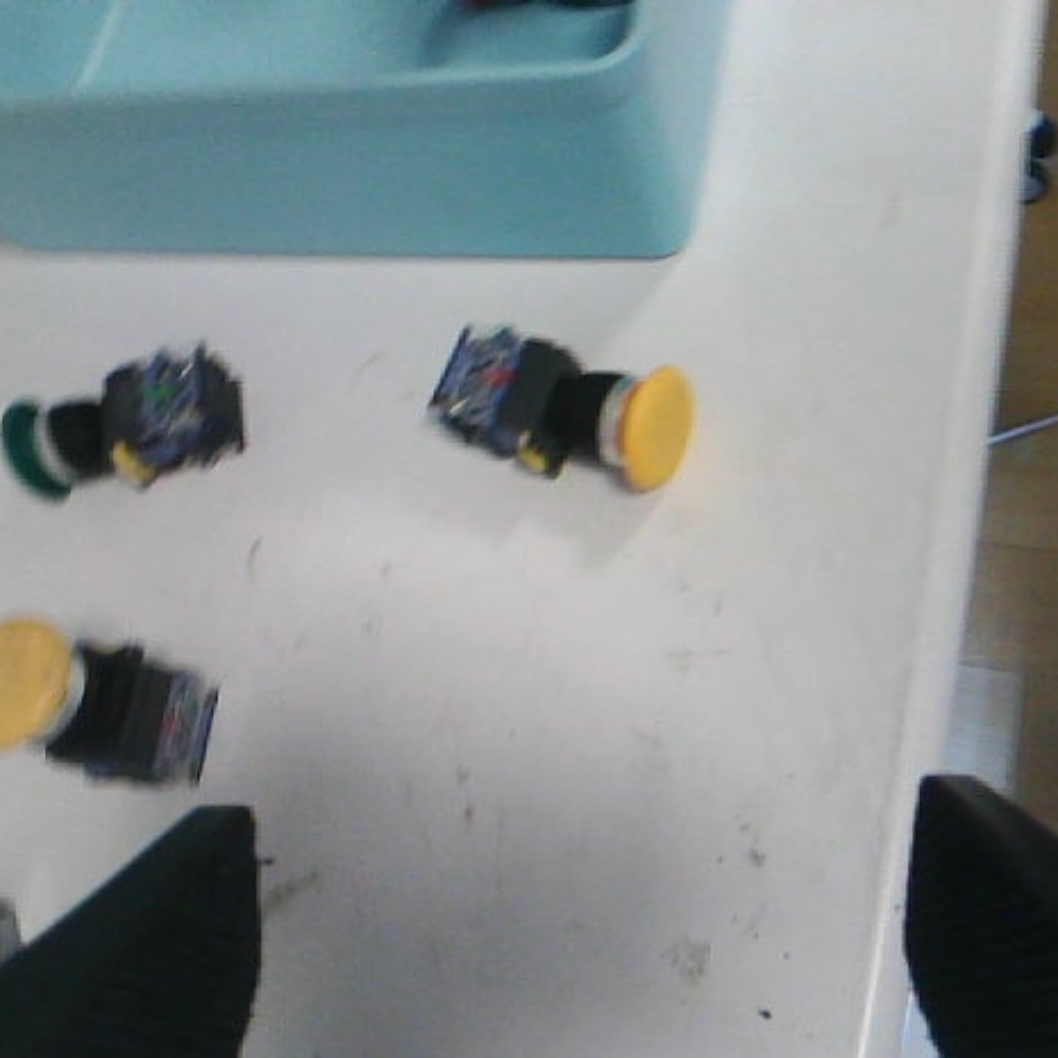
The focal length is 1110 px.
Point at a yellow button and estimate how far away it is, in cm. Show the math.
Pixel: (5, 693)
Edges: (7, 620), (7, 748)
Span in the image = 748 - 620 = 128 px
Actual span ≈ 3.5 cm
Depth = focal length * actual span / span in the image = 1110 * 3.5 / 128 = 30.4 cm
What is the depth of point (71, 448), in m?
0.385
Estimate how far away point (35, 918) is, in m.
0.350
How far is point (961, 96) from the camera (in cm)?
37.1
